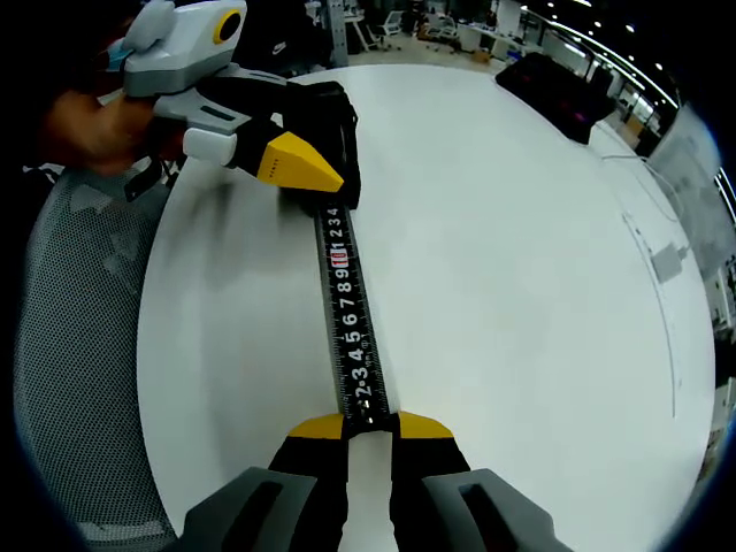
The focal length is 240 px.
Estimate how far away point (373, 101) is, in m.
0.253
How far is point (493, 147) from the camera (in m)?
0.205
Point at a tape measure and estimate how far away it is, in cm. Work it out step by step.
Pixel: (357, 362)
Edges: (328, 322), (369, 313)
Size in the image = sqrt((369 - 328)^2 + (322 - 313)^2) = 42 px
Actual size: about 2.2 cm
Depth = focal length * actual size / size in the image = 240 * 2.2 / 42 = 12.6 cm
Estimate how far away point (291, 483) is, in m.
0.049
